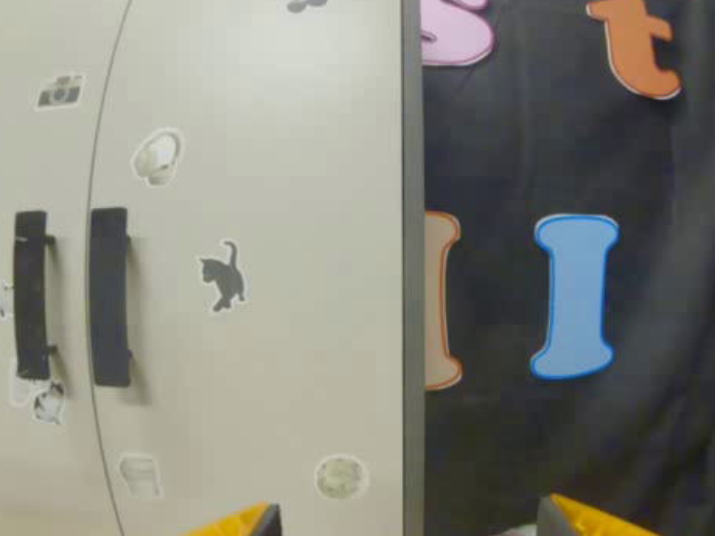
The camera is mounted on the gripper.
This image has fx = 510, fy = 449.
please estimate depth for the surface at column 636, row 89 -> 74.8 cm
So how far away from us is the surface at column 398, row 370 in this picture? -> 37.4 cm
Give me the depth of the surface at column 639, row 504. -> 79.8 cm
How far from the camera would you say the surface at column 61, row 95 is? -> 37.0 cm
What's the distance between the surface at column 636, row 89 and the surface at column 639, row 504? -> 93.4 cm
